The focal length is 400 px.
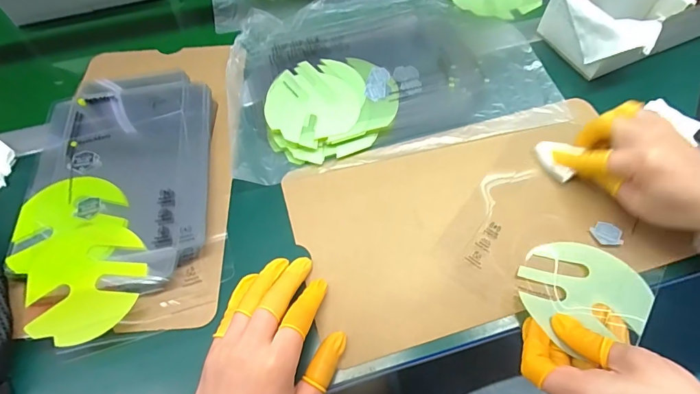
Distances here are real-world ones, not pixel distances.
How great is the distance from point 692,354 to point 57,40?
117.6 centimetres

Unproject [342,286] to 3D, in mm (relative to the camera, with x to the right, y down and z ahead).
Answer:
(-6, 75, 332)

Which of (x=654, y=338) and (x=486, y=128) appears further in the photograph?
(x=654, y=338)

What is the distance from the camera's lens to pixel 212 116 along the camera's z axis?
422 millimetres

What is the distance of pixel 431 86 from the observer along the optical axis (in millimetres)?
426

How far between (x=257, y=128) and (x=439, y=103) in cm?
19.5

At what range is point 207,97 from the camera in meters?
0.417

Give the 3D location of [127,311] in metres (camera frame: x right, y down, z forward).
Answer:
(-0.171, 0.088, 0.304)

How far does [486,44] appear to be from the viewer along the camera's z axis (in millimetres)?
462

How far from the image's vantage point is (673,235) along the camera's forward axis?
0.336 m

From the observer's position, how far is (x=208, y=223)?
348 millimetres

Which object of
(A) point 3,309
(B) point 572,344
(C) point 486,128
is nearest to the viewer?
(B) point 572,344

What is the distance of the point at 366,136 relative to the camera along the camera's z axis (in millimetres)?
400

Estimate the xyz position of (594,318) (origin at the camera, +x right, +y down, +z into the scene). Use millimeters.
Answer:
(184, 92, 299)

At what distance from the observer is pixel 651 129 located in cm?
32.0

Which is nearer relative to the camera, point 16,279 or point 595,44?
point 16,279

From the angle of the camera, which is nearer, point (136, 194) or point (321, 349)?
point (321, 349)

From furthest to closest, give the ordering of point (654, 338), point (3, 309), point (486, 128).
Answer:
1. point (654, 338)
2. point (486, 128)
3. point (3, 309)

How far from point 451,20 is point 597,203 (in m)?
0.270

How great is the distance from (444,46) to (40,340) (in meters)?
0.467

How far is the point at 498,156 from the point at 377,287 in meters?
0.180

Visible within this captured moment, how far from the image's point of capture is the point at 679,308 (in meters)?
0.730

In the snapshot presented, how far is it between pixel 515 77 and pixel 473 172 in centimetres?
14.5
